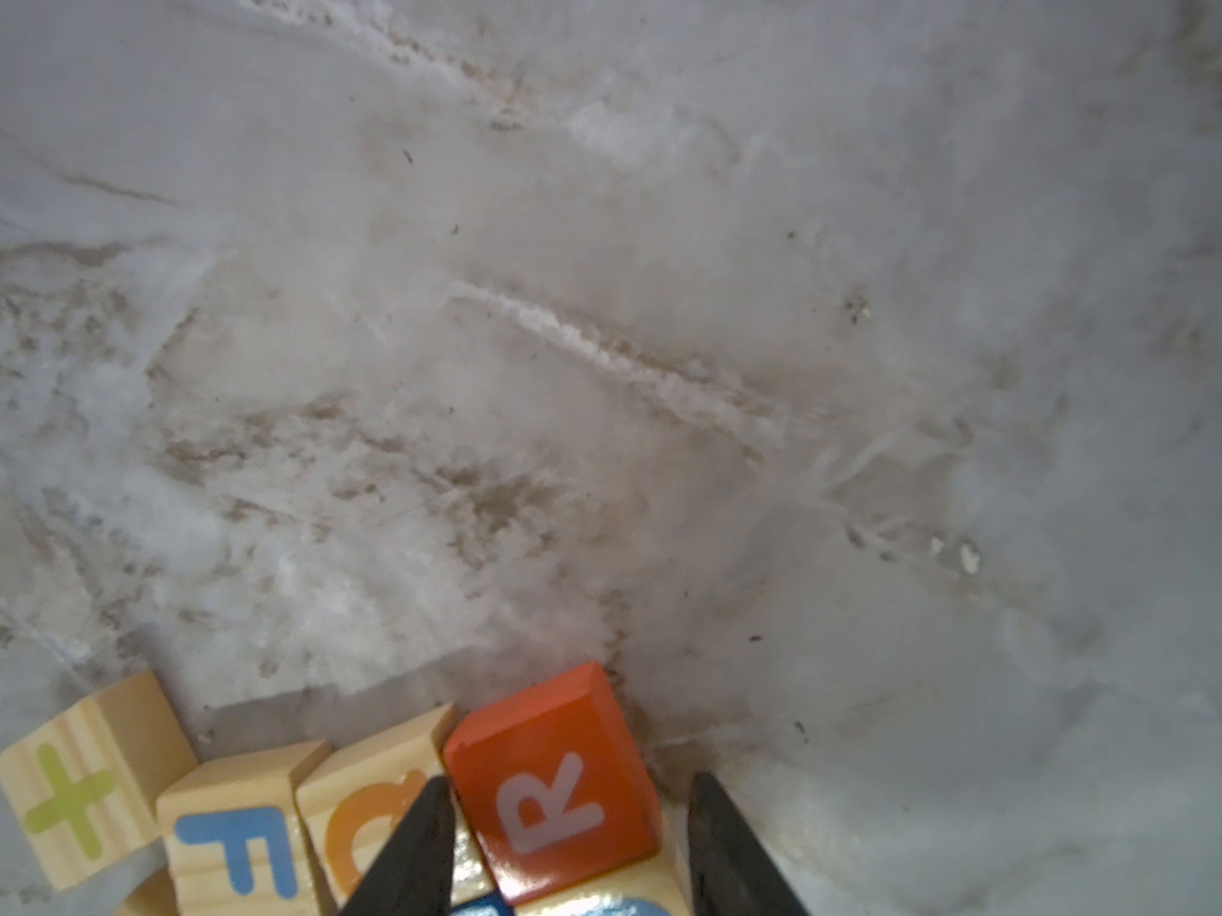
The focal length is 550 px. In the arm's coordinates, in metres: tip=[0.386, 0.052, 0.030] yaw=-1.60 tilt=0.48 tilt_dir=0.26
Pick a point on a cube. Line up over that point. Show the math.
Cube: at (362, 789)
Going straight down, the gripper lands at: (576, 801)
Gap right in the image: about -0.040 m
Gap up in the image: about -0.001 m
Image right, in the arm's axes = (cos(yaw), sin(yaw)) = (cos(-1.60), sin(-1.60)) = (-0.029, -1.000)
Image up, in the arm's axes = (-sin(yaw), cos(yaw)) = (1.000, -0.029)
Move = gap right * image right + gap up * image up = -0.040 * (-0.029, -1.000) + (-0.001) * (1.000, -0.029) = (0.000, 0.040) m
Goal = tip + move = (0.386, 0.052) + (0.000, 0.040) = (0.386, 0.092) m
Distance to move = sqrt(0.000^2 + 0.040^2) = 0.040 m
Lined up before the move (within 0.02 m)? 0.040 >= 0.02, so no
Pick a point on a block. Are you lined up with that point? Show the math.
Block: at (87, 772)
Going straight down, the gripper lands at: (576, 801)
Gap right in the image: about -0.097 m
Gap up in the image: about -0.003 m
Image right, in the arm's axes = (cos(yaw), sin(yaw)) = (cos(-1.60), sin(-1.60)) = (-0.029, -1.000)
Image up, in the arm's axes = (-sin(yaw), cos(yaw)) = (1.000, -0.029)
Move = gap right * image right + gap up * image up = -0.097 * (-0.029, -1.000) + (-0.003) * (1.000, -0.029) = (0.000, 0.097) m
Goal = tip + move = (0.386, 0.052) + (0.000, 0.097) = (0.386, 0.149) m
Distance to move = sqrt(0.000^2 + 0.097^2) = 0.097 m
Lined up (within 0.02 m)? 0.097 >= 0.02, so no
